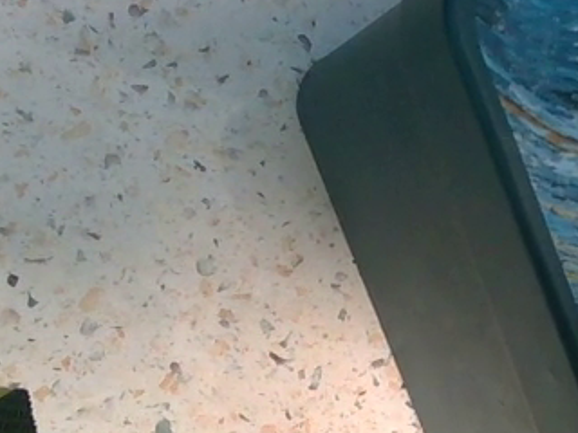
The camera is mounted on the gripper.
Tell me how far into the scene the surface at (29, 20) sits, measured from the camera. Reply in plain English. Maybe 13.9cm.
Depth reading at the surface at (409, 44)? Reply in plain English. Close to 9.3cm.
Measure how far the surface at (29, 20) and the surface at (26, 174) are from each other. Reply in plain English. Looks like 3.0cm.
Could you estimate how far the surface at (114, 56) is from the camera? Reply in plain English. 14.3cm or so.
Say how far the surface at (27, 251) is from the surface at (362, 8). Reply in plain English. 8.7cm
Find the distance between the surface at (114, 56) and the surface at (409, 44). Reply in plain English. About 7.2cm, straight-line.
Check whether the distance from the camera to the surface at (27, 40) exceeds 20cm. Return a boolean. false
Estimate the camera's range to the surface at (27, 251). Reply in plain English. It's about 13.9cm away.
